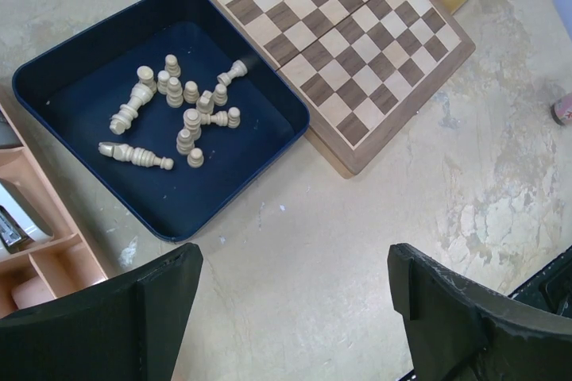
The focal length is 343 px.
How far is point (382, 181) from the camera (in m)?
0.421
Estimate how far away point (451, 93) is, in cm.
48.6
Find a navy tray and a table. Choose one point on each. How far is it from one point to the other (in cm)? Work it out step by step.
Navy tray: at (206, 191), depth ≈ 34.6 cm
Table: at (372, 238), depth ≈ 40.2 cm
Offset across the image ≈ 18.7 cm
Depth offset = 40.2 - 34.6 = 5.6 cm
Total distance = sqrt(offset across the image^2 + depth offset^2) = sqrt(18.7^2 + 5.6^2) = 19.5 cm
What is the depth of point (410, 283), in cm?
12.6
